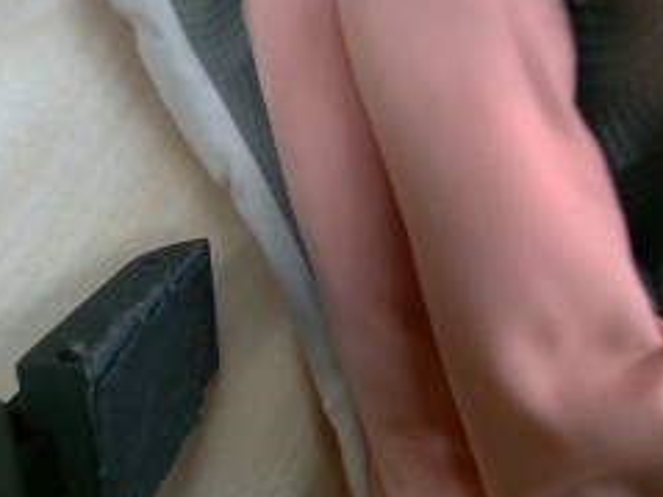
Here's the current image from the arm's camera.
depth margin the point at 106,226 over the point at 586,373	1.8 inches
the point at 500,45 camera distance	2.4 inches
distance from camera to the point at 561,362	2.4 inches
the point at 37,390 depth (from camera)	2.5 inches
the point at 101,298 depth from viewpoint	2.9 inches
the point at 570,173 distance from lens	2.4 inches
